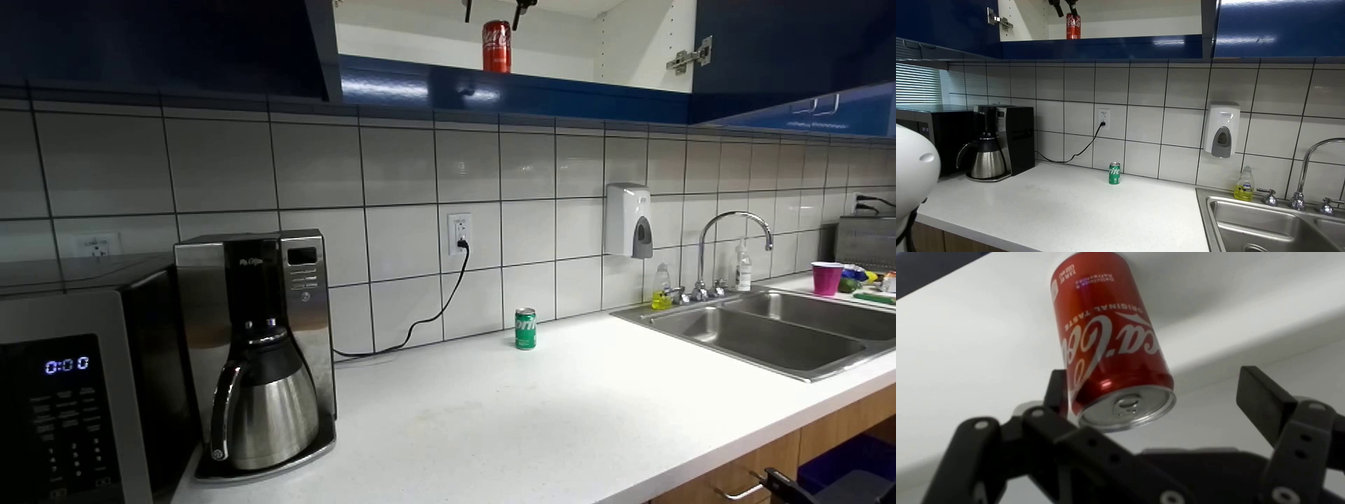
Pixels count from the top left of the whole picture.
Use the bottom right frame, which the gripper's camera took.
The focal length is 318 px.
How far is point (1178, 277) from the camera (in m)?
0.245
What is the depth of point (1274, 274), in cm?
26.6
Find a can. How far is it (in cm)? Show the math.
Position in the image: (1108, 304)
Opposite edges: (1068, 257), (1133, 427)
Size in pixels = √((1133 - 1068)² + (427 - 257)²) = 182 px
Physical size ≈ 11.4 cm
Distance from the camera = focal length × physical size / size in pixels = 318 × 11.4 / 182 = 19.9 cm
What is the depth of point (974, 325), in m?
0.239
